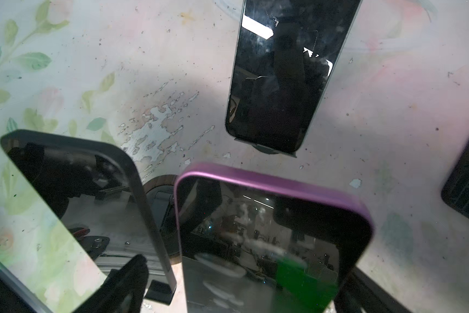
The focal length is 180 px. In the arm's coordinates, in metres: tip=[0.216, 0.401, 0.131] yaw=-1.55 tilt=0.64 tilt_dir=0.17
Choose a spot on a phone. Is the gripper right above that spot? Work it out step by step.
Phone: at (276, 237)
Where the gripper would land: (232, 262)
Offset right in the picture ≈ 0.020 m
Offset up in the picture ≈ 0.018 m
Picture right, in the arm's axes = (cos(yaw), sin(yaw)) = (cos(-1.55), sin(-1.55)) = (0.021, -1.000)
Picture up, in the arm's axes = (-sin(yaw), cos(yaw)) = (1.000, 0.021)
Move = offset right × picture right + offset up × picture up = 0.020 × (0.021, -1.000) + 0.018 × (1.000, 0.021) = (0.018, -0.020) m
New position = tip + move = (0.216, 0.401) + (0.018, -0.020) = (0.234, 0.381) m
Length of the move = √(0.018² + (-0.020)²) = 0.027 m
Lined up (within 0.02 m)? 0.027 ≥ 0.02, so no
